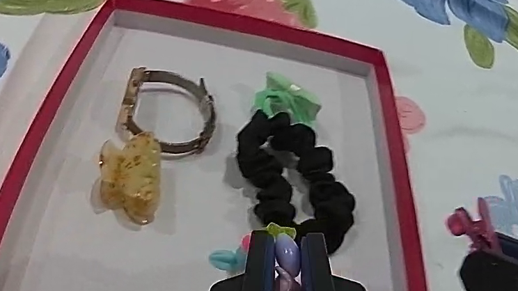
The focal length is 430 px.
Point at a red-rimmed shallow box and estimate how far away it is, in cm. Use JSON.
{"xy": [397, 167], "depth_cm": 25.7}
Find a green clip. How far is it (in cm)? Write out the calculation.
Position in the image: (288, 100)
Edges: (259, 89), (317, 115)
Size in the image = √((317 - 259)² + (115 - 89)²) = 64 px
Real size ≈ 4.2 cm
Distance = focal length × real size / size in the image = 430 × 4.2 / 64 = 28.2 cm
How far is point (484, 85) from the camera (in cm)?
38.9
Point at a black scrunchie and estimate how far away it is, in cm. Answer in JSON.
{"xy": [288, 177], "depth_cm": 24.9}
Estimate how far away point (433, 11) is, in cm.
43.3
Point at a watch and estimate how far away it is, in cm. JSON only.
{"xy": [173, 114], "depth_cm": 26.3}
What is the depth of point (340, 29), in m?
0.36
